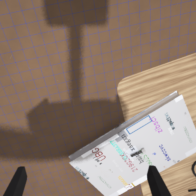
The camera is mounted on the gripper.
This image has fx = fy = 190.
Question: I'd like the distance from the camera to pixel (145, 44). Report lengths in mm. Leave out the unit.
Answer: 249

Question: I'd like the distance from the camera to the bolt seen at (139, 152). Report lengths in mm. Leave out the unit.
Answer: 316

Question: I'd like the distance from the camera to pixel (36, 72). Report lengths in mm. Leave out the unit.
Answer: 235

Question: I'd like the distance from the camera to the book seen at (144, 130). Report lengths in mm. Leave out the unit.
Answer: 302

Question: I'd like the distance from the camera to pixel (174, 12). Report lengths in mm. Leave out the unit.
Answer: 238

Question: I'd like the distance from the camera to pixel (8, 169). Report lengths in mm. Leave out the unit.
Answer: 299

